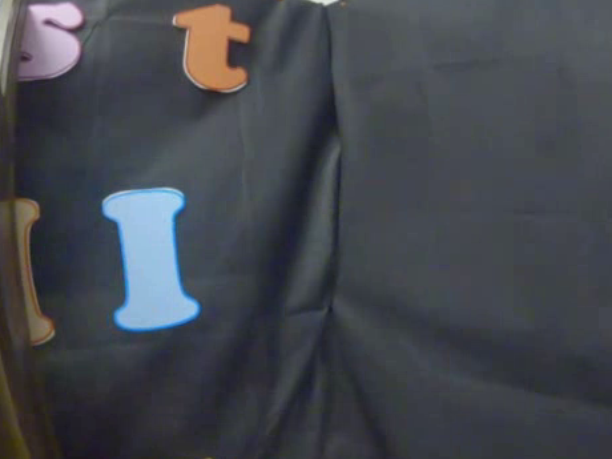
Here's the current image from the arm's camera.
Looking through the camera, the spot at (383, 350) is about 88.3 centimetres away.
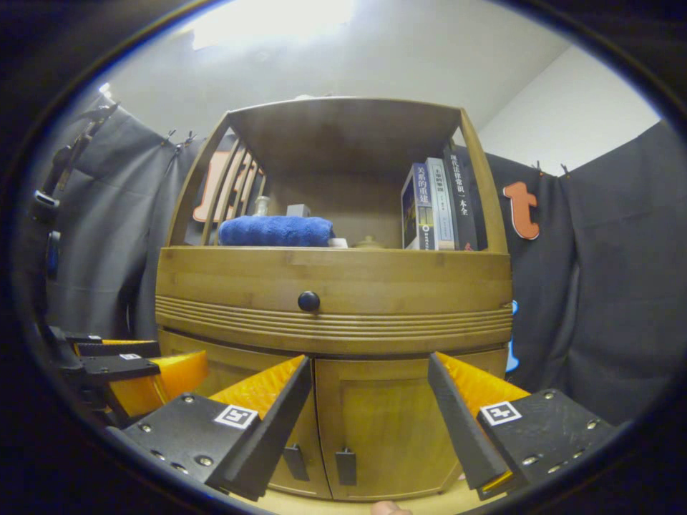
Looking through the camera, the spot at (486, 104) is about 143.4 centimetres away.
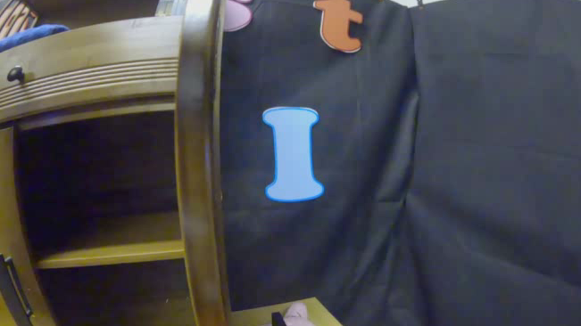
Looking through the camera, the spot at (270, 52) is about 77.9 centimetres away.
